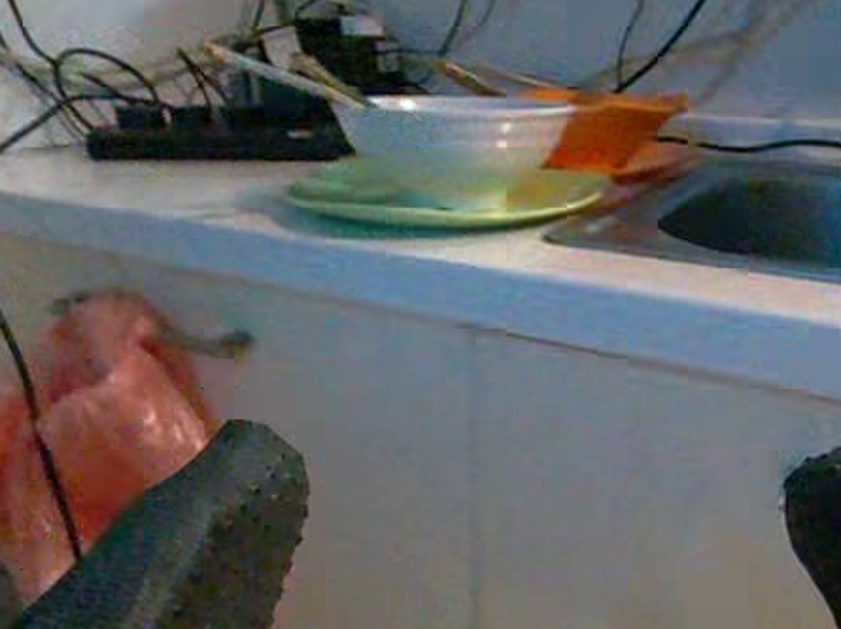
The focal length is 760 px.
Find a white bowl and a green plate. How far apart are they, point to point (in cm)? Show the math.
White bowl: pixel (458, 150), depth ~ 46.4 cm
Green plate: pixel (341, 191), depth ~ 50.1 cm
Gap across the image ~ 8.1 cm
Depth gap = 50.1 - 46.4 = 3.7 cm
Straight-line distance = sqrt(gap across the image**2 + depth gap**2) = sqrt(8.1**2 + 3.7**2) = 8.9 cm
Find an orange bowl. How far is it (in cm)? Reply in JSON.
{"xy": [617, 140], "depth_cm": 62.9}
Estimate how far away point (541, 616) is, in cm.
49.1
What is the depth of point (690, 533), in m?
0.41
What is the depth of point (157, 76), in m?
0.89
